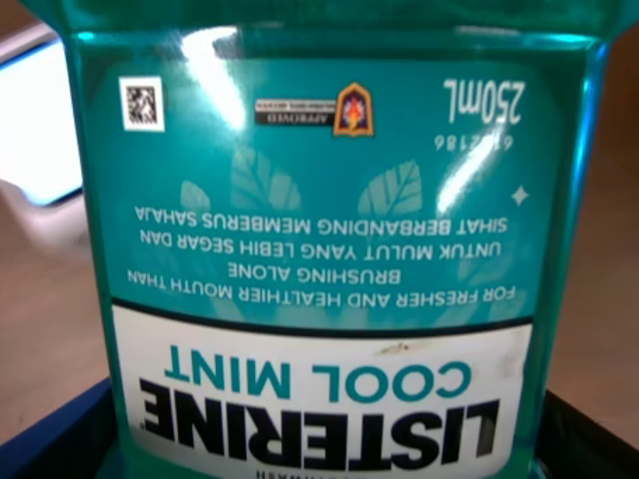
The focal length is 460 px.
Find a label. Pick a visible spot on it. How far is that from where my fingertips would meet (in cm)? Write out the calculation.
Where the fingertips would meet: pixel (319, 392), depth ≈ 9.5 cm
Label: pixel (255, 406), depth ≈ 6.2 cm
Ahead = object depth - fingertip depth = 6.2 - 9.5 = -3.3 cm
Right of the fingertips ≈ -0.9 cm
Down from the fingertips ≈ -1.0 cm
Total distance = sqrt(ahead^2 + right^2 + down^2) = sqrt((-3.3)^2 + (-0.9)^2 + (-1.0)^2) = 3.6 cm
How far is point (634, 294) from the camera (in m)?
0.29
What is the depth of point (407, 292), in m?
0.06
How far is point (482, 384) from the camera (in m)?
0.06
